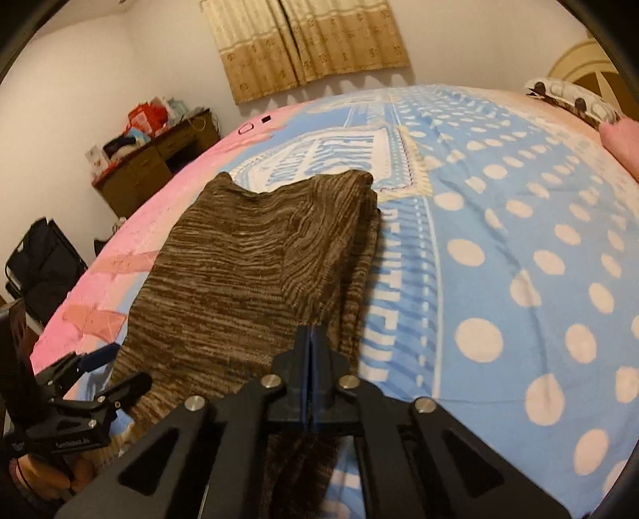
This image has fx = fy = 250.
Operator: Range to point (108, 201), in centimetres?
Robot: Roughly 143.3 centimetres.
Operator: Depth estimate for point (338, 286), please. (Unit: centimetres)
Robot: Its depth is about 14.1 centimetres.
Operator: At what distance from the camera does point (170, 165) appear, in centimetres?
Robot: 163.8 centimetres, roughly.
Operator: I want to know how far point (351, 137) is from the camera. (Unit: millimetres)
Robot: It's about 391 millimetres away.
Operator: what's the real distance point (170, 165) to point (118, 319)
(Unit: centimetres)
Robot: Straight line: 193.5 centimetres.
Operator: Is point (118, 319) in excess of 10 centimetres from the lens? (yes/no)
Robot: Yes.
